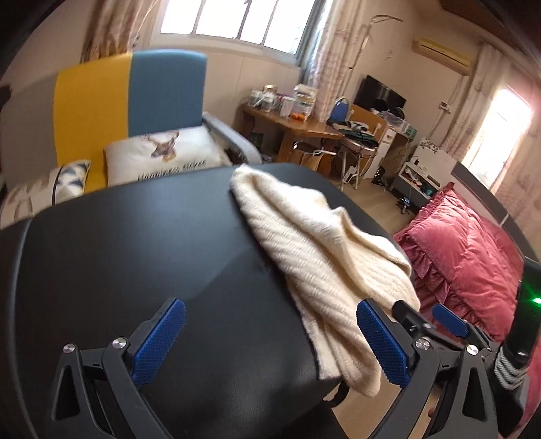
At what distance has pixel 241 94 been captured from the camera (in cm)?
116.8

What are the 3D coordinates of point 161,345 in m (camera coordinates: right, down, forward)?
(-0.050, 0.051, 0.076)

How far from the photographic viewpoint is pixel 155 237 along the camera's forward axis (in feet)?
0.954

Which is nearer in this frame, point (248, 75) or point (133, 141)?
point (133, 141)

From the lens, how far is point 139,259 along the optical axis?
0.842ft

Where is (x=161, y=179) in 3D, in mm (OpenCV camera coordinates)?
(-237, -121, 399)

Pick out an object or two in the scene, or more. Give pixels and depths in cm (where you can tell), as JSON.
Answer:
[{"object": "white cushion", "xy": [162, 155]}, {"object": "black table", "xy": [135, 253], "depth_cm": 26.1}]

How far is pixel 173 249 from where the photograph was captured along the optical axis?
0.286 metres

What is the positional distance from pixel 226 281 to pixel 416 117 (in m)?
2.878

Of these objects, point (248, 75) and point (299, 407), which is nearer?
point (299, 407)

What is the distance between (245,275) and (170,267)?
0.109 metres

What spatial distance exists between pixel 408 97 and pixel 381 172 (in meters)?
1.135

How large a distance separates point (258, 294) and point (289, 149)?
1115 mm

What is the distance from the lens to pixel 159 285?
0.790 ft

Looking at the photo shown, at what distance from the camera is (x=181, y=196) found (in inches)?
14.78

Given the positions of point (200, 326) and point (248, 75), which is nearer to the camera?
point (200, 326)

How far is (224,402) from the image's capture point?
0.166 meters

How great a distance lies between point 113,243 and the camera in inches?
10.21
